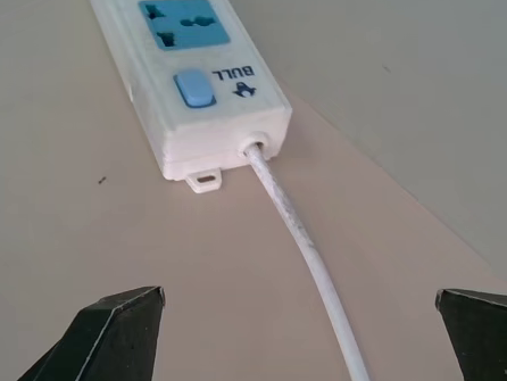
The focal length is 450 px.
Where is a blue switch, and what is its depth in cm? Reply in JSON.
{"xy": [193, 82], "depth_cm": 18.8}
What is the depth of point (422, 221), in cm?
24.2
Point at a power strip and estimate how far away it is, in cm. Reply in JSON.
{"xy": [208, 99], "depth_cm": 18.6}
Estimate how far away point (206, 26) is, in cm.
21.1
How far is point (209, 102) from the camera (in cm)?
18.7
